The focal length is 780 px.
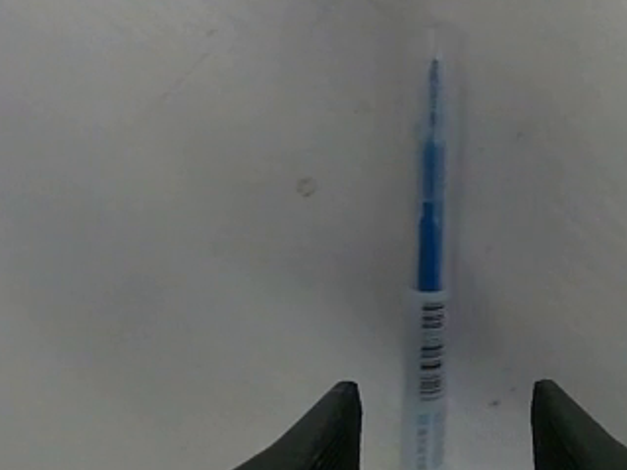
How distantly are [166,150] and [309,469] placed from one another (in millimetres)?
94

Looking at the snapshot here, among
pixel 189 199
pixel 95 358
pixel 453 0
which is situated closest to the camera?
pixel 453 0

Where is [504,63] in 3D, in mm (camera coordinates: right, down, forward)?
(37, -33, 148)

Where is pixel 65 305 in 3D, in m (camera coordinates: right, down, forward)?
(-0.058, 0.017, 0.196)

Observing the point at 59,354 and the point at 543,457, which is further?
the point at 59,354

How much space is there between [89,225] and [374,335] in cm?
6.9

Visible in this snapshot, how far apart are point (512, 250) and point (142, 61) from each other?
85 mm

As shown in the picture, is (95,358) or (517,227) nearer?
(517,227)

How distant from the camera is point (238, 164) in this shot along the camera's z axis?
171 mm

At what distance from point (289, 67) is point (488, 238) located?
0.175 ft

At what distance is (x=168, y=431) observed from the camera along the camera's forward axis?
0.663ft

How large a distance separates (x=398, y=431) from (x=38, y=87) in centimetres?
11.0

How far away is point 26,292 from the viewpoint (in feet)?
0.65

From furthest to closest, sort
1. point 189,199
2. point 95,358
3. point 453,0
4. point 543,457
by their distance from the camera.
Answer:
point 95,358
point 189,199
point 453,0
point 543,457

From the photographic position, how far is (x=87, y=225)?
0.19 meters

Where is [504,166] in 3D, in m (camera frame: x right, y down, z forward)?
(0.039, -0.014, 0.154)

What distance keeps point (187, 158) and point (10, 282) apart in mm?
58

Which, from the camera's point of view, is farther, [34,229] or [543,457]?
[34,229]

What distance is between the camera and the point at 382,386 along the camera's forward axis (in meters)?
0.18

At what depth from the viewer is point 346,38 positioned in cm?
15.5

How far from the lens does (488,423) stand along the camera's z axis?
17.7 centimetres

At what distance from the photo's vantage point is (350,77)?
0.16 meters

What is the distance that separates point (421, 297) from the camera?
16.7 centimetres
